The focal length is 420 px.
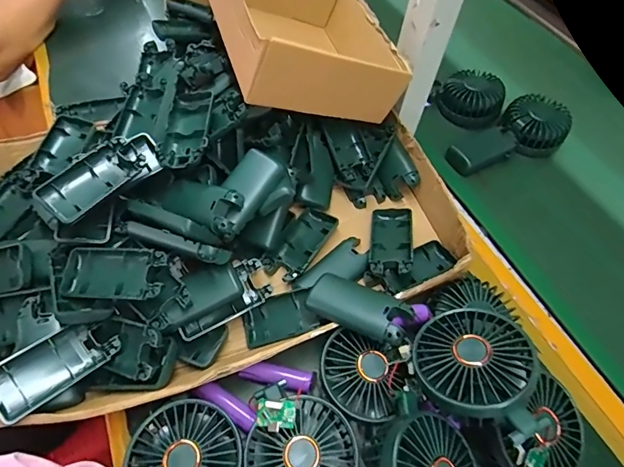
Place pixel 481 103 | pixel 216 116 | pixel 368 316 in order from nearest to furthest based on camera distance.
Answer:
pixel 368 316 → pixel 216 116 → pixel 481 103

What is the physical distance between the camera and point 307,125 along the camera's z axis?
46.9 cm

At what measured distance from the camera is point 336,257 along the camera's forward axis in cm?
44.8

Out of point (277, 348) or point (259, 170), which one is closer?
point (277, 348)

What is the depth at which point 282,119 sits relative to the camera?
455 millimetres

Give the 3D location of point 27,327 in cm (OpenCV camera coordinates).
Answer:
(-24.2, 8.0, 35.6)

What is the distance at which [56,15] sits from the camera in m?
0.697

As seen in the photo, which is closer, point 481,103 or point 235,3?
point 235,3

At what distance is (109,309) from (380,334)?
233mm

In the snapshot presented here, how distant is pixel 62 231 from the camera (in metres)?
0.378

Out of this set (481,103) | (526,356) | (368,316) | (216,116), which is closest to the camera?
(526,356)

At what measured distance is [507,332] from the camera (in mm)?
323

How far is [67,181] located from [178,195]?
0.095 metres

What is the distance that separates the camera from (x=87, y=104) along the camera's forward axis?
1.842ft

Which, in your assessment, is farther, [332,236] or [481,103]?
[481,103]

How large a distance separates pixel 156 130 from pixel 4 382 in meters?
0.253

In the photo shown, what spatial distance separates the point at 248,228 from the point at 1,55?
0.498 metres

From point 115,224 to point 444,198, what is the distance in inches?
13.18

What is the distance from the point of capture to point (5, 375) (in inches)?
12.78

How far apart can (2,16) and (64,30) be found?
4.30 inches

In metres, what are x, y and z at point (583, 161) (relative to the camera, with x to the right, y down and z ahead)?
(0.424, -0.113, 0.652)

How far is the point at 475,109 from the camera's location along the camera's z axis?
58.3cm

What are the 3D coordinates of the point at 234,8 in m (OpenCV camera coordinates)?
(-0.079, -0.227, 0.421)
